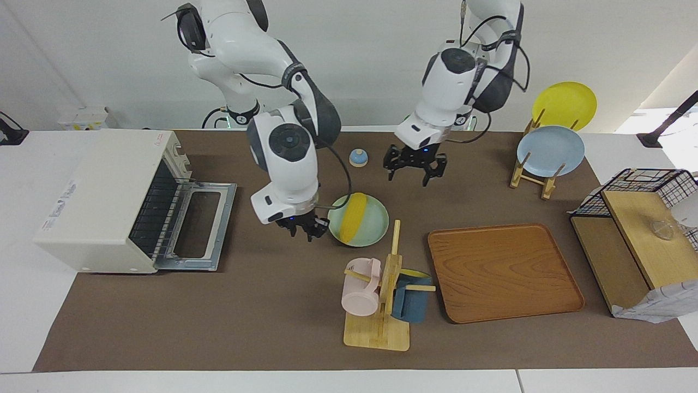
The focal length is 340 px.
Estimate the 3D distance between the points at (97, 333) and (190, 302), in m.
0.220
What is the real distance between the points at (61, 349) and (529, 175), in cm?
140.2
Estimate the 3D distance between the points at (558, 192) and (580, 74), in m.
1.130
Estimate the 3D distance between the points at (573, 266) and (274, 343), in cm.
84.4
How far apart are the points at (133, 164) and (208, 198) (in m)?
0.233
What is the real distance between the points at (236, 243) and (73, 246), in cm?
36.6
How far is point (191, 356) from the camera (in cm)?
79.5
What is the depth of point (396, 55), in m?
1.682
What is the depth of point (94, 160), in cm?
86.9
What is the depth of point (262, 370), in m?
0.779
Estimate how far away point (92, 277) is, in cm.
89.7
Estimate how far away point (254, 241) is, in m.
0.974
